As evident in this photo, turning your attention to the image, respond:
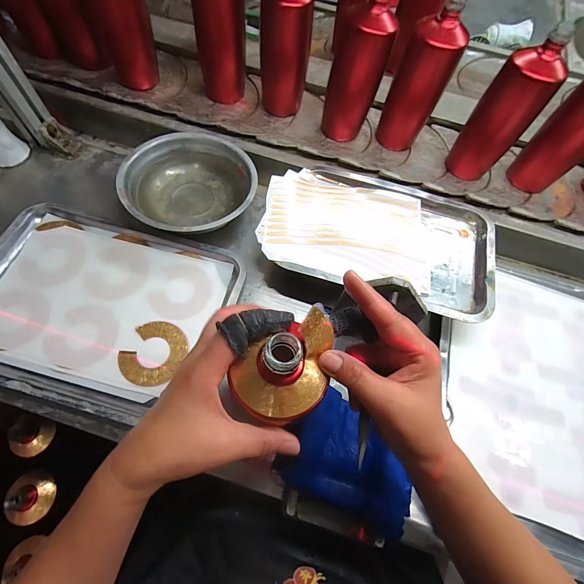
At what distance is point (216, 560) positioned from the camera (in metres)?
0.306

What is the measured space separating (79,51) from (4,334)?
55.0 centimetres

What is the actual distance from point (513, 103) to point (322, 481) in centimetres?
58.1

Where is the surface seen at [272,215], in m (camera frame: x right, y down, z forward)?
(-0.028, -0.107, 0.439)

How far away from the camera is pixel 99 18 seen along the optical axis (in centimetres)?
53.6

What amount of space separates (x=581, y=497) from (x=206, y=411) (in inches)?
17.91

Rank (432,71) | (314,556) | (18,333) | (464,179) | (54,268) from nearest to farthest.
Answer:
(314,556), (18,333), (54,268), (432,71), (464,179)

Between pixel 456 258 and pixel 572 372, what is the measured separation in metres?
0.219

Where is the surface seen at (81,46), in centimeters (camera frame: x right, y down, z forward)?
(-39.4, -45.6, 57.4)

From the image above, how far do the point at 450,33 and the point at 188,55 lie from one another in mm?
503

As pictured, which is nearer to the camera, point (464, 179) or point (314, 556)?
point (314, 556)

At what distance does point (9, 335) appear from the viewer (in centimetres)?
37.2

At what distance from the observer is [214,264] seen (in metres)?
0.449

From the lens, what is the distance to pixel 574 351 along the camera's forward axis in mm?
446

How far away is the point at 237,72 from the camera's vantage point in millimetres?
567

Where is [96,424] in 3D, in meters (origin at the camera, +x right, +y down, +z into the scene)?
(-0.217, 0.147, 0.324)

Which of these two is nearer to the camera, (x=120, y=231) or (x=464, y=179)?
(x=120, y=231)

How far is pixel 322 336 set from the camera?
0.732 ft

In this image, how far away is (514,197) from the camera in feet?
1.858

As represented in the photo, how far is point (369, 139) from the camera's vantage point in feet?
1.965

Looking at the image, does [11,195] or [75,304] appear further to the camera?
[11,195]

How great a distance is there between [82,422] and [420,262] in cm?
47.2

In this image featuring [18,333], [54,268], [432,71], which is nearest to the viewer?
[18,333]
